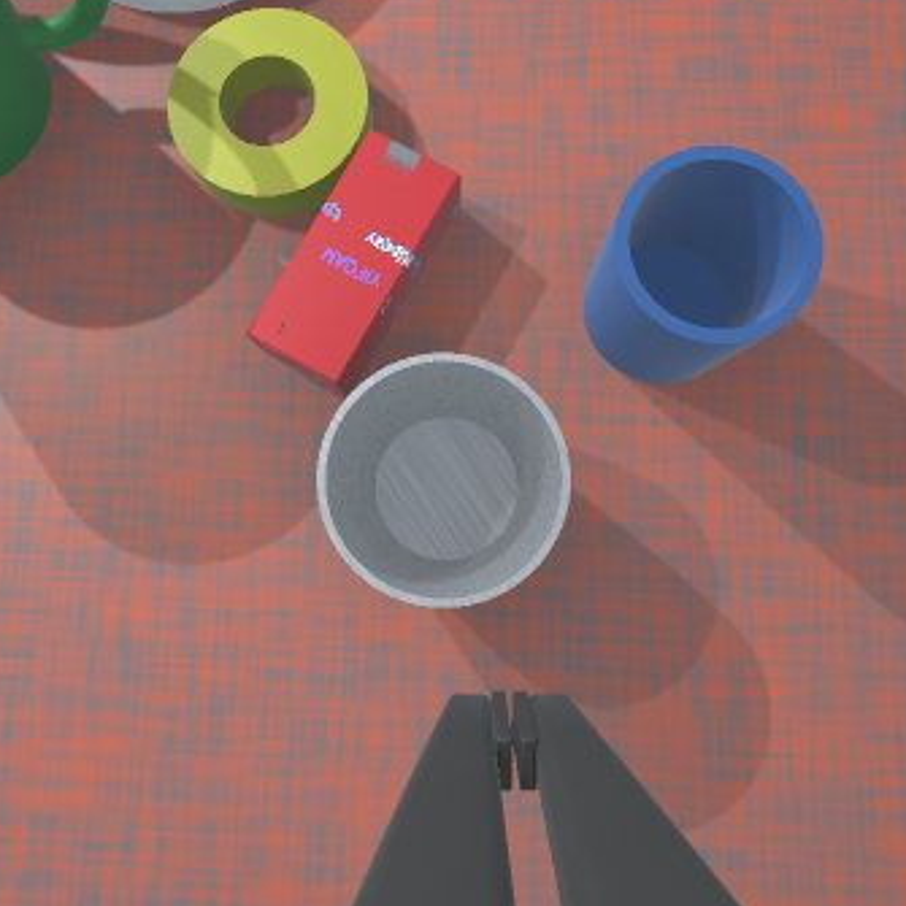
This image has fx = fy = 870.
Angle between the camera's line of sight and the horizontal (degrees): 85
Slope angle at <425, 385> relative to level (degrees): 82
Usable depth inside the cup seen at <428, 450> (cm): 5
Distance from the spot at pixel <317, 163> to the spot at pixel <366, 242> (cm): 4
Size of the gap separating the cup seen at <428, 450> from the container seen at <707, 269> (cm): 3
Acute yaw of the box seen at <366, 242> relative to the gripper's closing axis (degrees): 60
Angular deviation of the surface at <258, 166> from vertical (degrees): 90
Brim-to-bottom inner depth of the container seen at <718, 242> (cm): 6
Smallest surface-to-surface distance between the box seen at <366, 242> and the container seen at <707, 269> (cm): 5
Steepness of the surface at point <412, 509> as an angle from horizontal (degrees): 0
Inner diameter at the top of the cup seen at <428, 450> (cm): 6
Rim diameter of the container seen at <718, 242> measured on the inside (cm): 5
